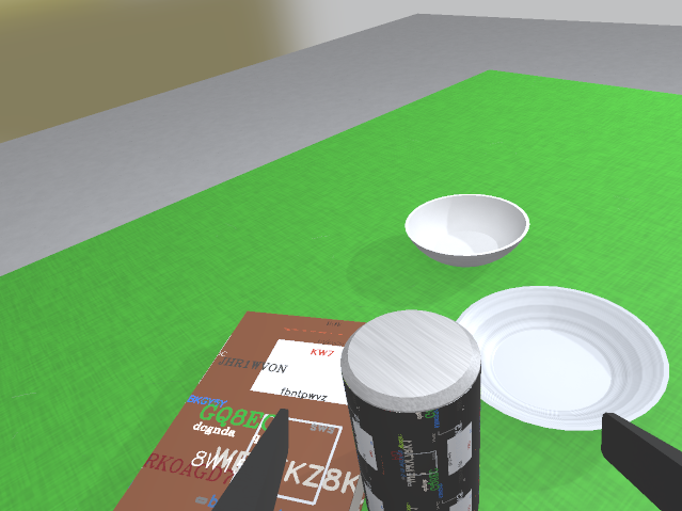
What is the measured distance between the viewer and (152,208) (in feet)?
8.605

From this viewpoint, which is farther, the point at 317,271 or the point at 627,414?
the point at 317,271

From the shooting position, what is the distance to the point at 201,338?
0.466 metres

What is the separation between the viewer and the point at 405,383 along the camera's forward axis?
0.756 ft

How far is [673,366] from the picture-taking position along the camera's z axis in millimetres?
370

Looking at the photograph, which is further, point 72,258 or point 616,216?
point 72,258

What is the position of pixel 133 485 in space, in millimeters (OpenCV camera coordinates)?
(-126, 140, 319)

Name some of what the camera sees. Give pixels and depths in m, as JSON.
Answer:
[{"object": "book", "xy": [243, 409], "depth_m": 0.358}, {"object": "plate", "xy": [565, 357], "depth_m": 0.385}, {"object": "can", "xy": [415, 412], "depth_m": 0.223}, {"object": "bowl", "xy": [466, 228], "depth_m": 0.547}]

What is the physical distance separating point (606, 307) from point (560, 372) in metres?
0.067

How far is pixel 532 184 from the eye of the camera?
62.0 centimetres

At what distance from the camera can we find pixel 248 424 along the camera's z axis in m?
0.347

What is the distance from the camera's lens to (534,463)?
323 millimetres

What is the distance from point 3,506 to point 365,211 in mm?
429

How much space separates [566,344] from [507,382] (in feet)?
0.200

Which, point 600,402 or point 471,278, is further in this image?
point 471,278

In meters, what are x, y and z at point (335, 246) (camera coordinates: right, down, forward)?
(-0.006, -0.009, 0.563)

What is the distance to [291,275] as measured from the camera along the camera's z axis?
52.9cm

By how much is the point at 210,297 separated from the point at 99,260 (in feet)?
0.586
